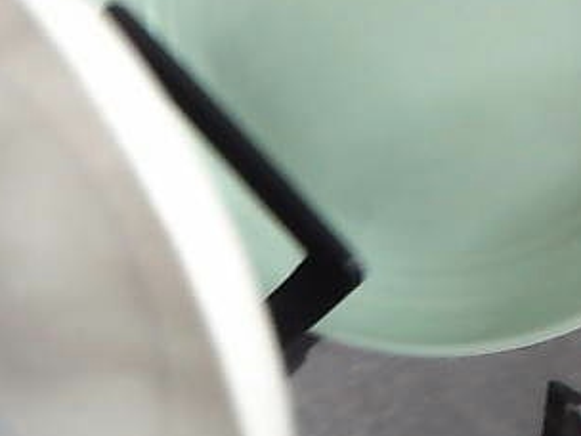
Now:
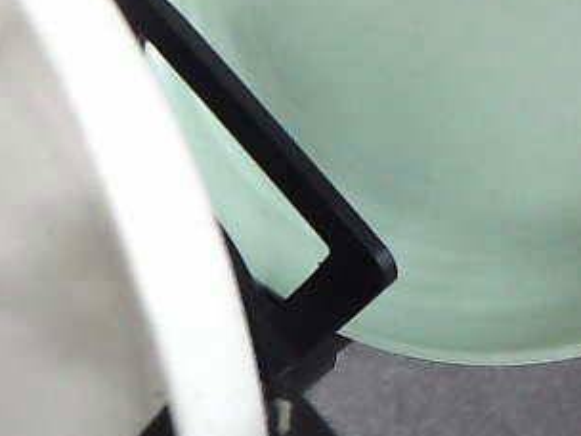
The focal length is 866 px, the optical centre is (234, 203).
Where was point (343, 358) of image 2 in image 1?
[312, 356]
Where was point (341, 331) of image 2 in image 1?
[312, 330]
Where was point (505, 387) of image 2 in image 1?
[458, 379]
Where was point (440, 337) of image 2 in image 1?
[402, 332]
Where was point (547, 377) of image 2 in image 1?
[495, 370]
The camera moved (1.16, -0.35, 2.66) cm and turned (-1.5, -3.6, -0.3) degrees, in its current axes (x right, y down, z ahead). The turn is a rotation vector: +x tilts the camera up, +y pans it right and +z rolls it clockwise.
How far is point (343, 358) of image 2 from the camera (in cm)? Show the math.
Same point in image 1: (312, 356)
Lens distortion: small
Without the rotation = (312, 356) rotated by (1.5, 3.6, 0.3) degrees = (366, 334)
Disparity in y = 334 − 358 = -24 px
Pixels from centre = 334 − 203 = 131 px
Depth = (focal length × move down − pixels from centre × move ahead) ÷ disparity = (866 × (-0.35) − 131 × 2.66) ÷ (-24) = (-303.1 − 348.46) ÷ (-24) = -651.56 ÷ (-24) = 27.1 cm
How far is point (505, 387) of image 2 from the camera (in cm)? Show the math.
Same point in image 1: (458, 379)
Lens distortion: small
Without the rotation = (458, 379) rotated by (1.5, 3.6, 0.3) degrees = (515, 360)
Disparity in y = 360 − 387 = -27 px
Pixels from centre = 360 − 203 = 157 px
Depth = (focal length × move down − pixels from centre × move ahead) ÷ disparity = (866 × (-0.35) − 157 × 2.66) ÷ (-27) = (-303.1 − 417.62) ÷ (-27) = -720.72 ÷ (-27) = 26.7 cm
